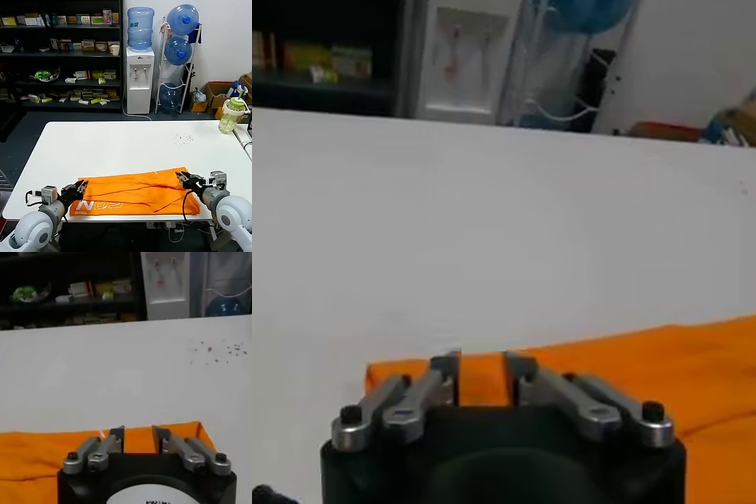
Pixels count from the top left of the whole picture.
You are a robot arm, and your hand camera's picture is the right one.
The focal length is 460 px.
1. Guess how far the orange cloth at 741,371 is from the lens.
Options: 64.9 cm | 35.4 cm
35.4 cm
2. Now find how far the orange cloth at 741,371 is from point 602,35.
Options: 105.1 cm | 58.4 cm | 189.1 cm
189.1 cm
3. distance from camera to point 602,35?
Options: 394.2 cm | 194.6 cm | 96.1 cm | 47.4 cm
194.6 cm
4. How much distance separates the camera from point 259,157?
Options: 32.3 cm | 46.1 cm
46.1 cm
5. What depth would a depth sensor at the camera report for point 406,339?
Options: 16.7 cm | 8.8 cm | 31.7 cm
31.7 cm
